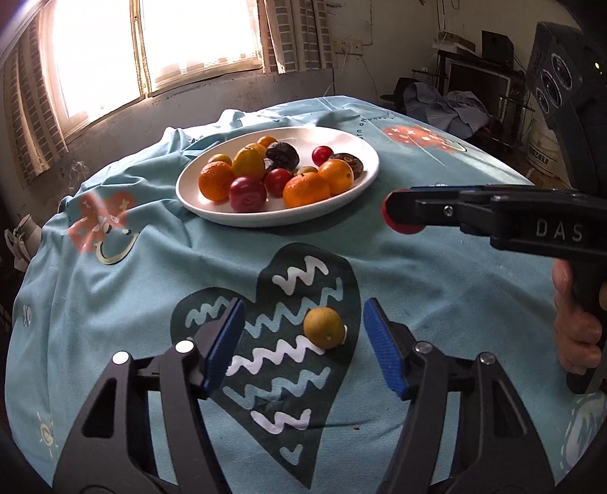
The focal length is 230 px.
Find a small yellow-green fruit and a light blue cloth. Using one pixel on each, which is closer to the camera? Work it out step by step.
Small yellow-green fruit: at (324, 326), depth: about 13.3 cm
Light blue cloth: at (436, 274), depth: about 17.0 cm
Compare the depths: 13.3 < 17.0
Closer: small yellow-green fruit
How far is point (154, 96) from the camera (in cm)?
70.4
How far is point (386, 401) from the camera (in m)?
0.110
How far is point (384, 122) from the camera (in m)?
0.424
